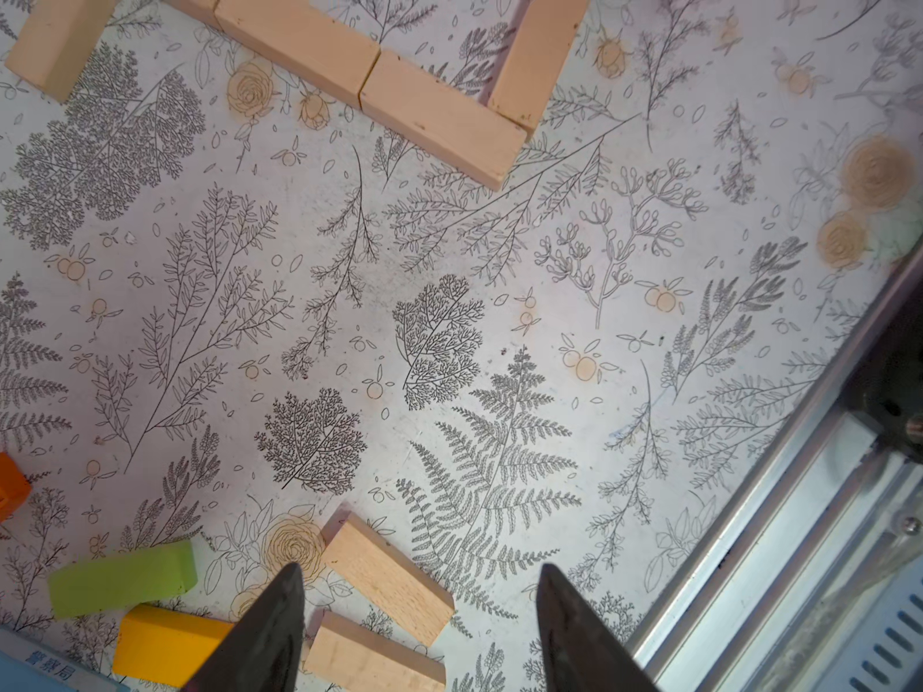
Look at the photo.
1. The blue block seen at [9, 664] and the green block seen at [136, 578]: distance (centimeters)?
Roughly 8.2 cm.
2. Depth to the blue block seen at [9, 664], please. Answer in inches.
It's 8.3 in away.
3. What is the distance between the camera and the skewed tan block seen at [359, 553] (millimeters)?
Somewhere near 208 mm.
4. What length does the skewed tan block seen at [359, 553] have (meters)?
around 0.074 m
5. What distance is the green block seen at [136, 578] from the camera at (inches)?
Depth: 8.4 in.
